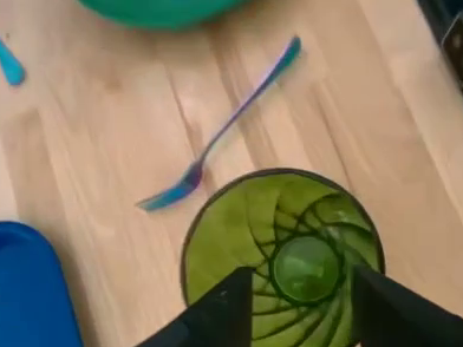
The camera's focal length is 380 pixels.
1. To make the light-blue handle at (12, 66)'s bounding box enclose the spoon at (175, 194) as well, do you extend it on the right or left side?
Right.
2. Would a small rightward step of the gripper, as seen by the wrist camera, shrink its side-to-side gap to the spoon at (175, 194)?
No.
